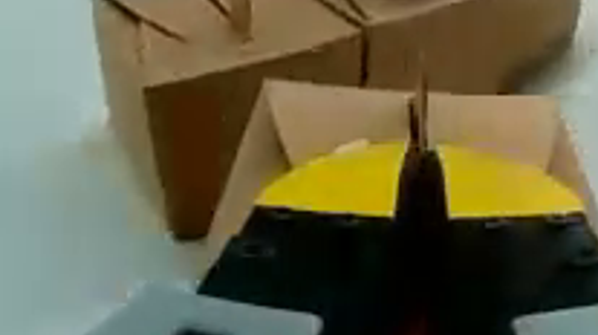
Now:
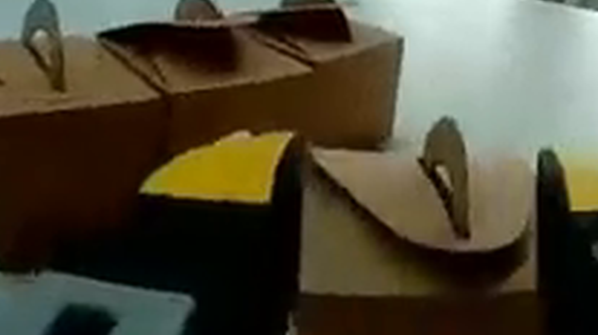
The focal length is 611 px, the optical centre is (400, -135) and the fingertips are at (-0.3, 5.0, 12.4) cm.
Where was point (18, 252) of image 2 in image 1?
[197, 220]
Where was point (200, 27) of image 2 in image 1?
out of view
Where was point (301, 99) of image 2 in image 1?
[500, 13]
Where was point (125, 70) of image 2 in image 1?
[311, 1]
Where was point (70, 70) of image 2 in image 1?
[256, 15]
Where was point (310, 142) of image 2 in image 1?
[491, 88]
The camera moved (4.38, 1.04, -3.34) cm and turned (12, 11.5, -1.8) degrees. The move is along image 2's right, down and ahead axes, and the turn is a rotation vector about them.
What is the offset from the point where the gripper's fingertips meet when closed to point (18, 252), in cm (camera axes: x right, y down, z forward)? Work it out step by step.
Same point in image 1: (197, 220)
Lens distortion: too large to triangulate
Depth ~ 19.1 cm
Right of the camera ~ -17.1 cm
Down from the camera ~ 17.3 cm
From the fingertips = (right, down, depth) - fingertips = (-17.1, 17.3, 19.1) - (-0.3, 5.0, 12.4) = (-16.8, 12.3, 6.7) cm
Between the fingers? no
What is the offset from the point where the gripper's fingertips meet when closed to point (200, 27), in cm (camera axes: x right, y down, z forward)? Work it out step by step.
Same point in image 1: out of view, so can't triangulate
Depth ~ 30.4 cm
Right of the camera ~ -10.6 cm
Down from the camera ~ 8.6 cm
From the fingertips = (right, down, depth) - fingertips = (-10.6, 8.6, 30.4) - (-0.3, 5.0, 12.4) = (-10.3, 3.6, 18.0) cm
Between the fingers? no
